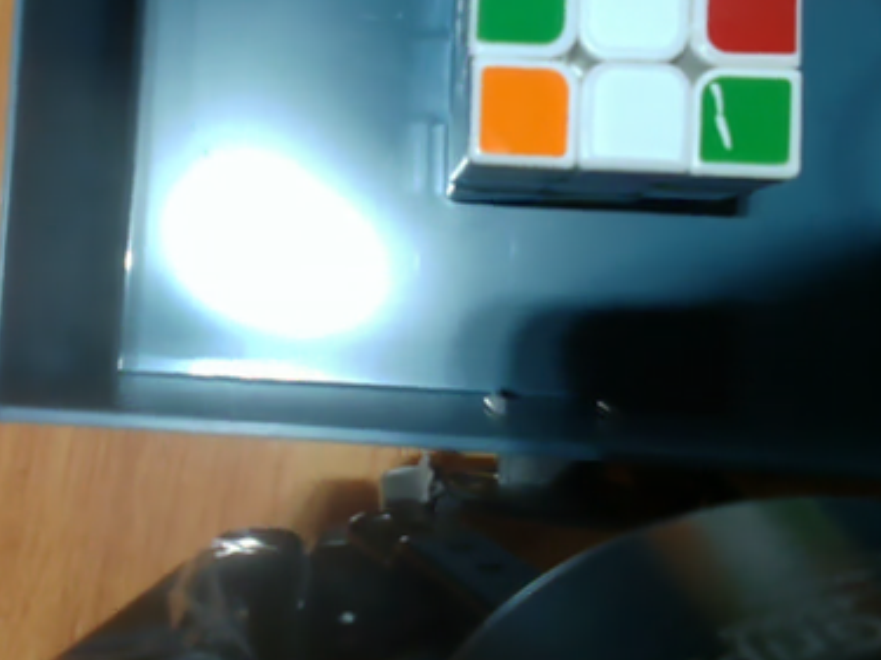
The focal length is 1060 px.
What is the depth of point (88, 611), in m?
0.24
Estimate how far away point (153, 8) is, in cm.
24.6
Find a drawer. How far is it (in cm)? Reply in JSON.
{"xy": [74, 151], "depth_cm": 21.1}
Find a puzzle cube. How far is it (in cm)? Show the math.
Pixel: (635, 22)
Edge pixels: (464, 25), (802, 40)
Size in the image = √((802 − 464)² + (40 − 25)²) = 338 px
Real size ≈ 6.0 cm
Depth = focal length × real size / size in the image = 1060 × 6.0 / 338 = 18.8 cm
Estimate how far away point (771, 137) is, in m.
0.19
